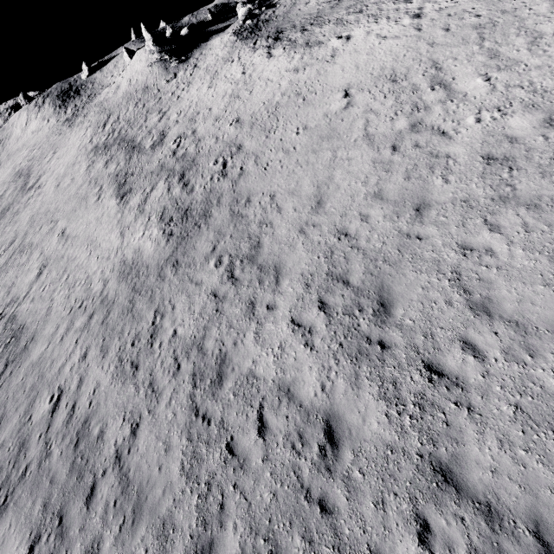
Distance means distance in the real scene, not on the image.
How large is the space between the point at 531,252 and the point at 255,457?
31.1 ft

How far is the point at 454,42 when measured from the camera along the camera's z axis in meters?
14.5

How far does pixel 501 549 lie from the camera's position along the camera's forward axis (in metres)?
4.91

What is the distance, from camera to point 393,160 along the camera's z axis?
12.1 m

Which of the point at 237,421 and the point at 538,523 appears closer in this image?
the point at 538,523

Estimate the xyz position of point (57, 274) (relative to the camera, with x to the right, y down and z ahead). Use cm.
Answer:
(-1482, -15, 1870)

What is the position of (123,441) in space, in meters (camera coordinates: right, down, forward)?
(-5.09, 5.44, 9.18)

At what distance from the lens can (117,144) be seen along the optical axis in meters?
29.8

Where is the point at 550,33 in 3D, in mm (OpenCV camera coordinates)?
(11691, -10398, 11820)

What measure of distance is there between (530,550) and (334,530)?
3.41 m

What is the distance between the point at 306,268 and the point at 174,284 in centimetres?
655

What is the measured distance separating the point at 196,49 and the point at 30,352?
42.7m

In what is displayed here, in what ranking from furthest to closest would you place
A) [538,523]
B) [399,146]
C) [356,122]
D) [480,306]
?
[356,122] > [399,146] > [480,306] > [538,523]

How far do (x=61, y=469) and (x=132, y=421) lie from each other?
9.25ft

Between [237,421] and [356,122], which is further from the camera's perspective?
[356,122]

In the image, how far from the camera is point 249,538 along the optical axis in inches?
249

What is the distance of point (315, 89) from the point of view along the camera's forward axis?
1820 cm

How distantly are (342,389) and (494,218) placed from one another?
283 inches

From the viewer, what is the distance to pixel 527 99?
35.1 feet

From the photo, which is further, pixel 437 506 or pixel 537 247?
pixel 537 247

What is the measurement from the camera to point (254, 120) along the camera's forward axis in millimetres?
19328

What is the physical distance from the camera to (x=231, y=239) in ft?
43.8

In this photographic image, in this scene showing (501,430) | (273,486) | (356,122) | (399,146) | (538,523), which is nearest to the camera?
(538,523)
